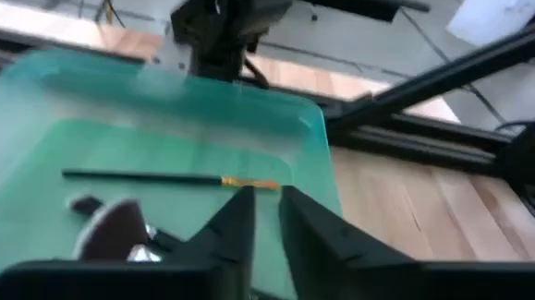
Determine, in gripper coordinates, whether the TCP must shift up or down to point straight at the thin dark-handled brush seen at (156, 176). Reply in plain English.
For pointing at the thin dark-handled brush seen at (156, 176), the required vertical shift in the gripper's own frame is down.
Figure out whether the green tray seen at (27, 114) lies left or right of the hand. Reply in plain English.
Horizontally, the green tray seen at (27, 114) is offset from the gripper to the left.
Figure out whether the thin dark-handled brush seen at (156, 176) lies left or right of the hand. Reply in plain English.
In this image, the thin dark-handled brush seen at (156, 176) sits on the gripper's left.
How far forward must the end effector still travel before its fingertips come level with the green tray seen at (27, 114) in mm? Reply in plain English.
The green tray seen at (27, 114) lies ahead of the gripper tips, along the gripper axis, by 160 millimetres.
